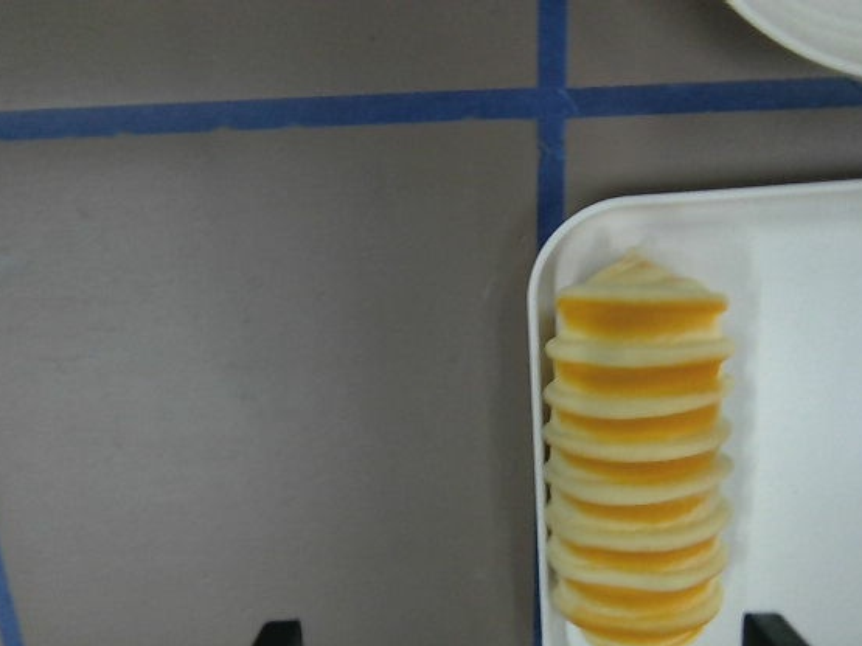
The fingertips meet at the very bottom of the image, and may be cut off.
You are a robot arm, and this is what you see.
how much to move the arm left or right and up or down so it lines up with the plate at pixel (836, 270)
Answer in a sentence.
You point straight at the plate at pixel (836, 270) after moving 12.4 cm to the right and 8.3 cm up.
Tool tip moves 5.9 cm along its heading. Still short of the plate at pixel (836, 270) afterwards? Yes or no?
Yes
